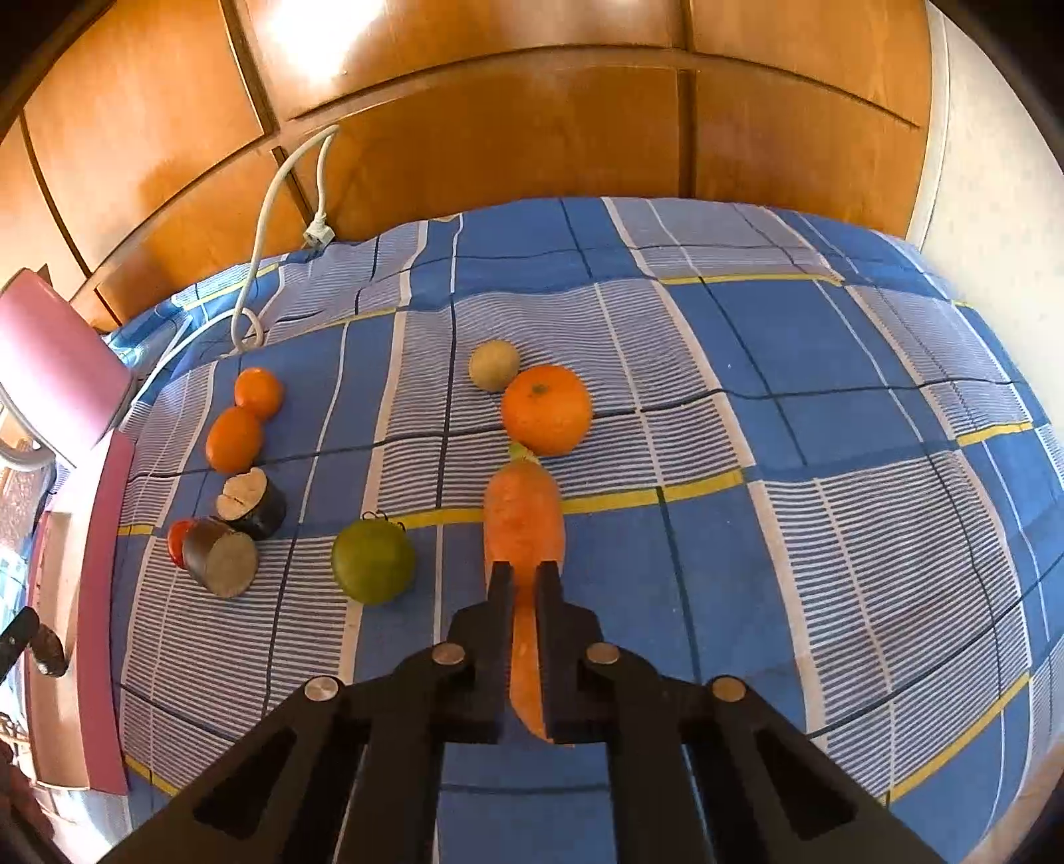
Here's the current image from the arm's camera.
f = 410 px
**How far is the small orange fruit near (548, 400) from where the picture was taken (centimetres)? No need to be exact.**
~16 centimetres

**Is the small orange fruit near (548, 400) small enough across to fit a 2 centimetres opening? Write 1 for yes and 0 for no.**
0

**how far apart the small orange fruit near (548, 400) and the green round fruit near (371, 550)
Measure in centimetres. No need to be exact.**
~9 centimetres

